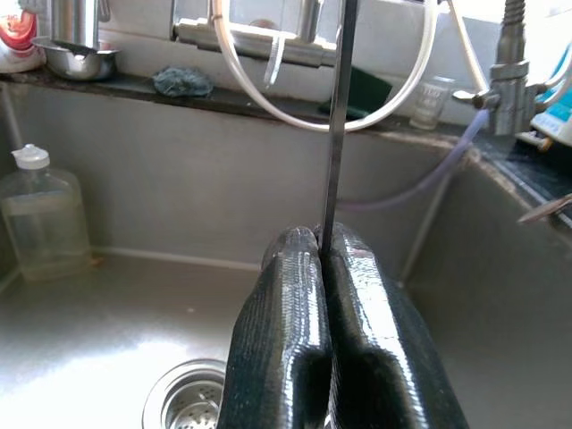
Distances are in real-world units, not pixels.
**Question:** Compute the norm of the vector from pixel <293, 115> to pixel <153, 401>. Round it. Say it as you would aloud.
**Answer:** Thirty-three centimetres

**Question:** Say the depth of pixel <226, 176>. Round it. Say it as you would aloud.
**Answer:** Forty-four centimetres

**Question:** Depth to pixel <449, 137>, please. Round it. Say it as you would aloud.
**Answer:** Forty-two centimetres

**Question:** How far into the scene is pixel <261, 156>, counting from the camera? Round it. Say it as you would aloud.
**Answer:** Forty-three centimetres

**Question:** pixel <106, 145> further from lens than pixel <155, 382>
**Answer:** Yes

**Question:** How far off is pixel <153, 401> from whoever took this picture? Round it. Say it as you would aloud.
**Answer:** Thirty-five centimetres

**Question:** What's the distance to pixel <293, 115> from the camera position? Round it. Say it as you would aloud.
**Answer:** Forty centimetres

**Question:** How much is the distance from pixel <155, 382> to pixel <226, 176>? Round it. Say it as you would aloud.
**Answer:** Twenty-four centimetres

